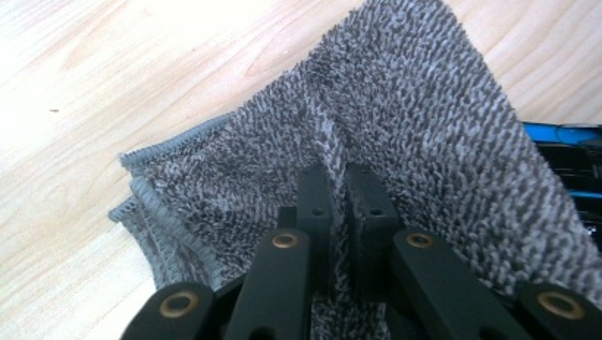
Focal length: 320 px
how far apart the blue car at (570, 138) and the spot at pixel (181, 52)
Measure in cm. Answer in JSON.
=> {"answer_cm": 17.9}
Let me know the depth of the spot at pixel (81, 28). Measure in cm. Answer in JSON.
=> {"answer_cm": 17.1}
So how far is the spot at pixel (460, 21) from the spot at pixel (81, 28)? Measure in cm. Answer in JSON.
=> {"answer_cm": 20.2}
